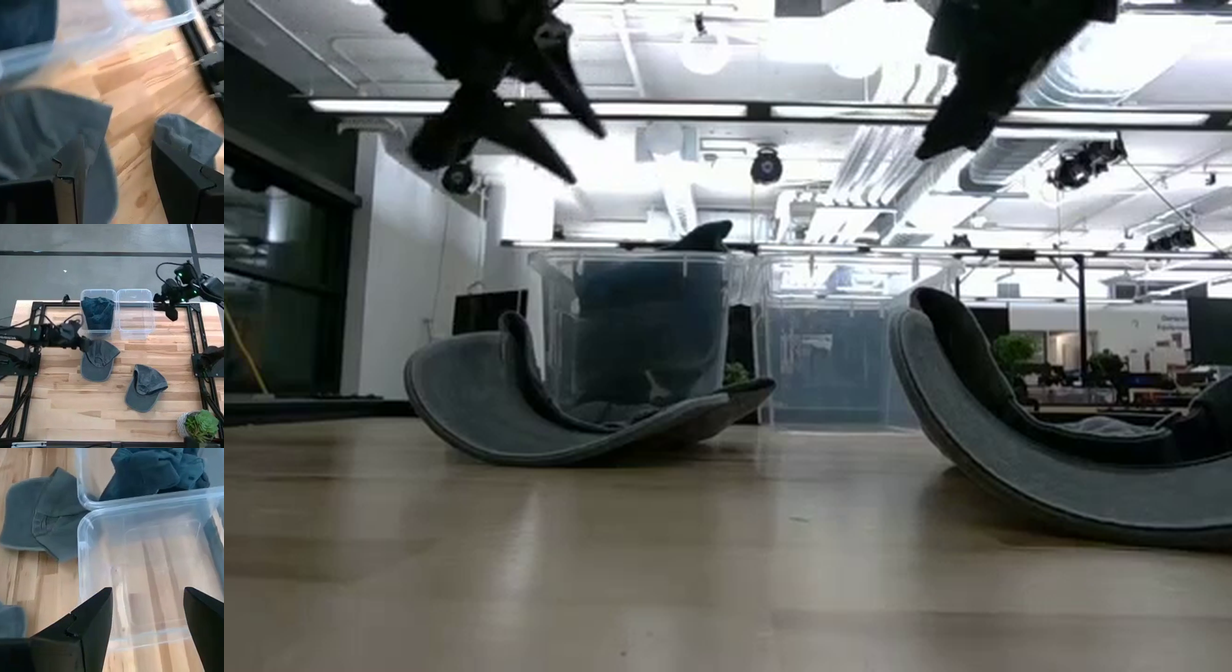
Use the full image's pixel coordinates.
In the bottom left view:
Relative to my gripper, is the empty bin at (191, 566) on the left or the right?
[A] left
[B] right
[B]
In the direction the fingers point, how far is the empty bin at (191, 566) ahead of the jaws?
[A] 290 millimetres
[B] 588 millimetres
[A]
